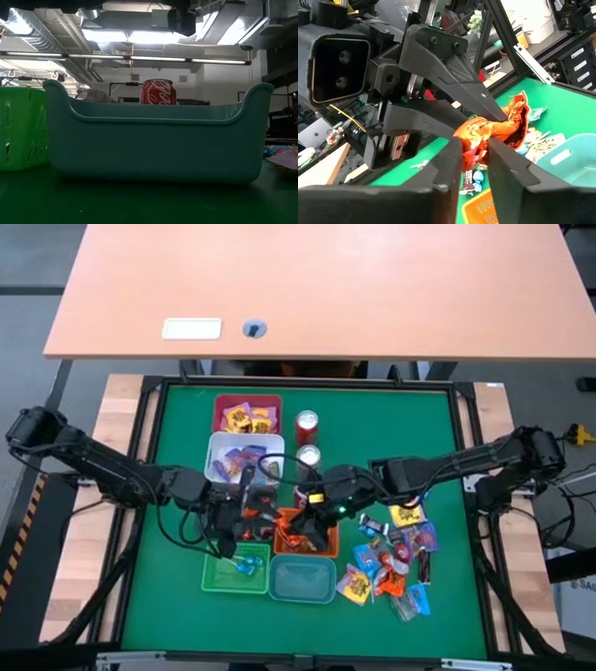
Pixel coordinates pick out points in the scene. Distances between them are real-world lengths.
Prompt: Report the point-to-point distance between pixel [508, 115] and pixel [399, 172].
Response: 0.534 m.

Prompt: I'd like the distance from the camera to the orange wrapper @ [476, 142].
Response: 0.101 m.

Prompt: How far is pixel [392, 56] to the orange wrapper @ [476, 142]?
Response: 0.095 m.

